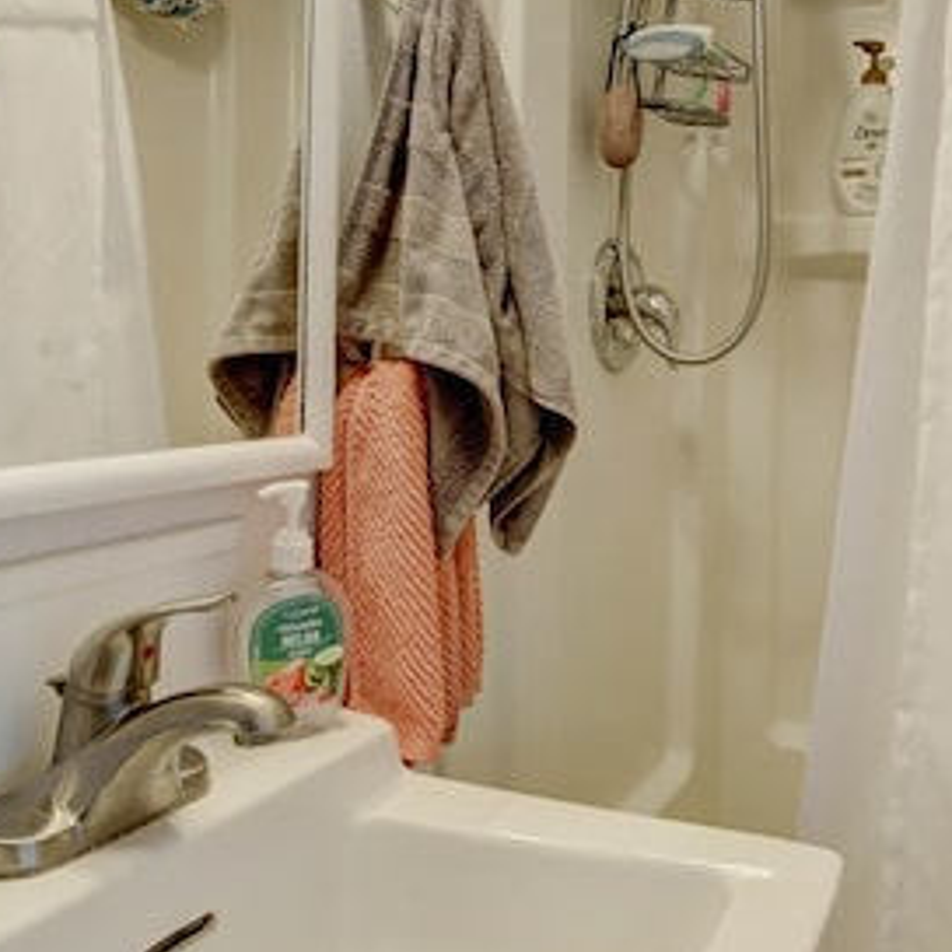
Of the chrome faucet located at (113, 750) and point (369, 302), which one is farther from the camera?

Point (369, 302).

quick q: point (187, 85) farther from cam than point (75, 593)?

Yes.

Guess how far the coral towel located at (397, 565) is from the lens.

88cm.

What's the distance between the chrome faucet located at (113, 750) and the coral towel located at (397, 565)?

26cm.

